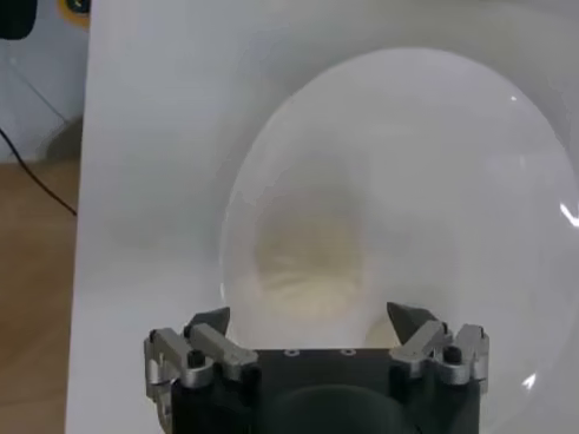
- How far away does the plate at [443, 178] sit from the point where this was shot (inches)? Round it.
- Close to 13 inches.
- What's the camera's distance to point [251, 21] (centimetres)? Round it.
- 29 centimetres, roughly.
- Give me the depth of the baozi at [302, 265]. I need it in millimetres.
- I'd say 302 millimetres.
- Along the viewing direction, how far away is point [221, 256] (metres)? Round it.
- It's about 0.28 metres away.
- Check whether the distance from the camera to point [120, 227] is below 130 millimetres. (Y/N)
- N
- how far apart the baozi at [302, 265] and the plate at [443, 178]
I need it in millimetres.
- It comes to 140 millimetres.
